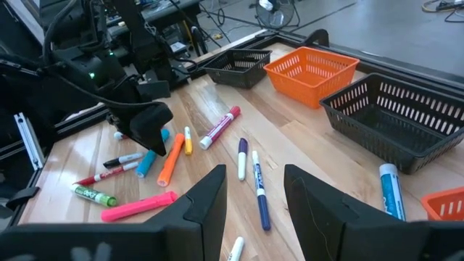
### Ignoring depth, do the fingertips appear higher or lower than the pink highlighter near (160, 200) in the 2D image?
higher

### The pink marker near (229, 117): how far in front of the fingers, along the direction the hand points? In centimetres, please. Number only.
35.4

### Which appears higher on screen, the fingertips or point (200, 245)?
the fingertips

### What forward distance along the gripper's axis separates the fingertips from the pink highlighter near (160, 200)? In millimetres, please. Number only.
197

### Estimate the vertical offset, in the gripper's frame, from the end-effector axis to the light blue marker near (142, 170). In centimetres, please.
down: 15.6

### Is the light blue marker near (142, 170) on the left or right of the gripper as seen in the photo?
left

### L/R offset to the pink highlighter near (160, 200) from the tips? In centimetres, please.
left: 11.8

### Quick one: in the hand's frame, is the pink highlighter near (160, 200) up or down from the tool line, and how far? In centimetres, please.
down: 16.3

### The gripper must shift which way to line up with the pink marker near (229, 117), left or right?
left

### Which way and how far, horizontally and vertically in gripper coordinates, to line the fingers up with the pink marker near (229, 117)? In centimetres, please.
left: 1.8; down: 8.1

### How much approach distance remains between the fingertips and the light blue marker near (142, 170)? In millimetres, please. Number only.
276

